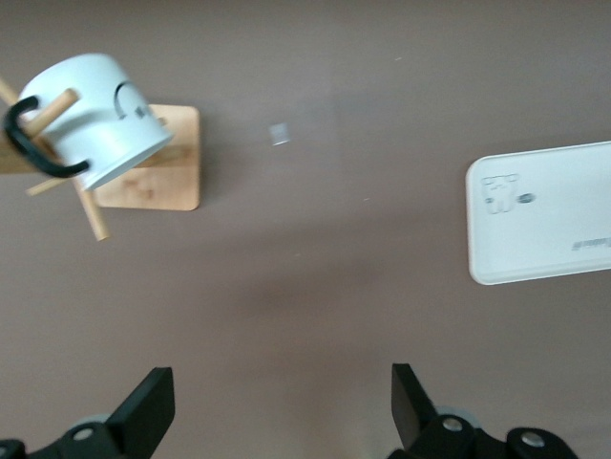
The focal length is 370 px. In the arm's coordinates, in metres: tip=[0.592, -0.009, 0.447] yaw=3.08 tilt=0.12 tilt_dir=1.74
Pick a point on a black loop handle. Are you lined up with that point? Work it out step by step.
Black loop handle: at (15, 134)
Where the gripper would land: (294, 214)
Error right in the picture ≈ -0.195 m
Error up in the picture ≈ 0.115 m
Picture right, in the arm's axes = (cos(yaw), sin(yaw)) = (cos(3.08), sin(3.08)) = (-0.998, 0.062)
Picture up, in the arm's axes = (-sin(yaw), cos(yaw)) = (-0.062, -0.998)
Move = error right × picture right + error up × picture up = -0.195 × (-0.998, 0.062) + 0.115 × (-0.062, -0.998) = (0.187, -0.127) m
Target = tip + move = (0.592, -0.009) + (0.187, -0.127) = (0.779, -0.136) m
Length of the move = √(0.187² + (-0.127)²) = 0.226 m
Lined up (within 0.02 m)? 0.226 ≥ 0.02, so no
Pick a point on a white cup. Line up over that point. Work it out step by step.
White cup: at (111, 131)
Where the gripper would land: (294, 214)
Error right in the picture ≈ -0.146 m
Error up in the picture ≈ 0.118 m
Picture right, in the arm's axes = (cos(yaw), sin(yaw)) = (cos(3.08), sin(3.08)) = (-0.998, 0.062)
Picture up, in the arm's axes = (-sin(yaw), cos(yaw)) = (-0.062, -0.998)
Move = error right × picture right + error up × picture up = -0.146 × (-0.998, 0.062) + 0.118 × (-0.062, -0.998) = (0.138, -0.127) m
Target = tip + move = (0.592, -0.009) + (0.138, -0.127) = (0.730, -0.136) m
Length of the move = √(0.138² + (-0.127)²) = 0.188 m
Lined up before the move (within 0.02 m)? 0.188 ≥ 0.02, so no
